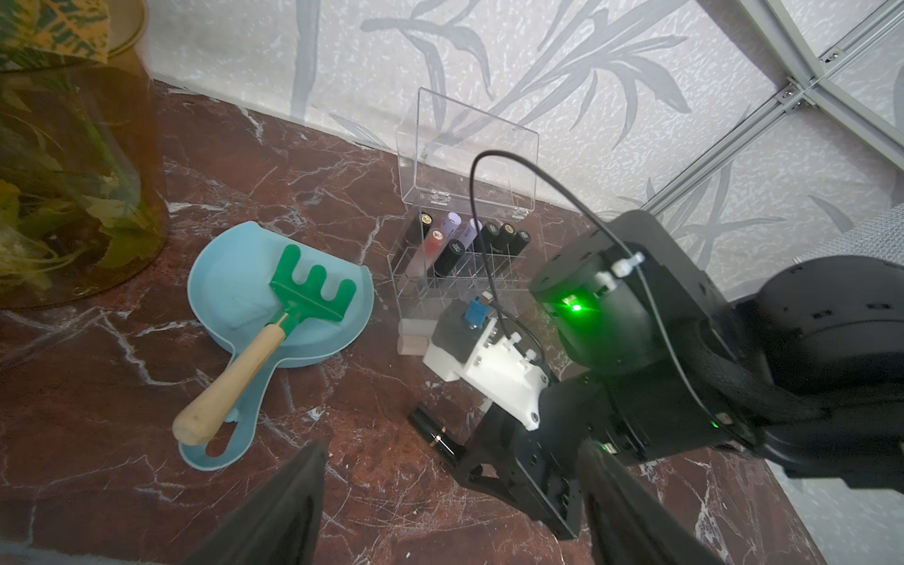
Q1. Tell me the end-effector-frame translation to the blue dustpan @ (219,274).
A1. left: 20.3 centimeters, down: 3.4 centimeters, forward: 19.0 centimeters

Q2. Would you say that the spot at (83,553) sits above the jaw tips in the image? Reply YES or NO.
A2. NO

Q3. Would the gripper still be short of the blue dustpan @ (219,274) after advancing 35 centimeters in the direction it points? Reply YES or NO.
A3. NO

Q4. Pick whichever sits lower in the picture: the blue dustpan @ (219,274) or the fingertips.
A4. the fingertips

